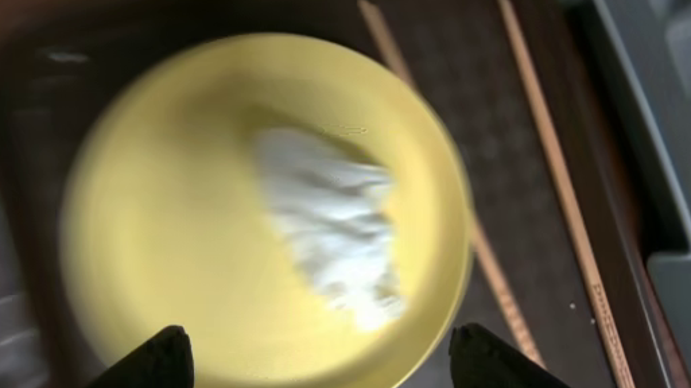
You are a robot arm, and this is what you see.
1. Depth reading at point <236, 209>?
21.2cm.
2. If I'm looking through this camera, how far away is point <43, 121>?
19.9cm.
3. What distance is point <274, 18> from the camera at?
21.9cm.
